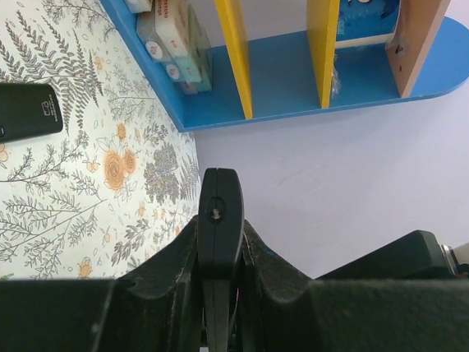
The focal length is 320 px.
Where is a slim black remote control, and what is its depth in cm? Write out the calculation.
Location: (6, 112)
Endpoints: (15, 83), (15, 139)
Size in pixels = 139 − 83 = 56 px
True size ≈ 4.0 cm
Depth = focal length × true size ÷ size in pixels = 320 × 4.0 ÷ 56 = 22.9 cm
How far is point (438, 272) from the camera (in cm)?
16.6
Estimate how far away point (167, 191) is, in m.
0.531
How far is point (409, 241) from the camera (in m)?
0.178
